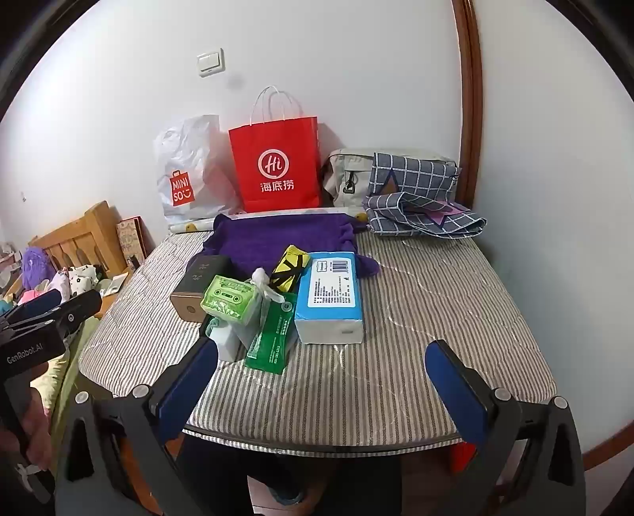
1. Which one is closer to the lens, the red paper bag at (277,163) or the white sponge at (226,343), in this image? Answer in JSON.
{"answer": "white sponge"}
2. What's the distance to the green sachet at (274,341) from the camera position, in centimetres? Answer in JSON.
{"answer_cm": 33.2}
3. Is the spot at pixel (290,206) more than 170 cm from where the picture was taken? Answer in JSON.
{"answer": false}
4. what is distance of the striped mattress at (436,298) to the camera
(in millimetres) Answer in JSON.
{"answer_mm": 403}
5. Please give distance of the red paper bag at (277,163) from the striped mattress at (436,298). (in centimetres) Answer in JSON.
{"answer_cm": 50.9}
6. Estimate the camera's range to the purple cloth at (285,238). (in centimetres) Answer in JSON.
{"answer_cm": 58.2}
